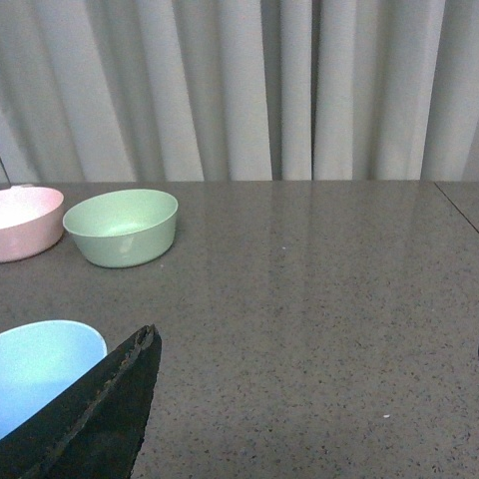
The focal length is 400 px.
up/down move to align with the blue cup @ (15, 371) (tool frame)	down 0.096 m
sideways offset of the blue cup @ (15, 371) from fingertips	left 0.149 m
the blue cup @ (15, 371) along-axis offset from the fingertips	0.073 m
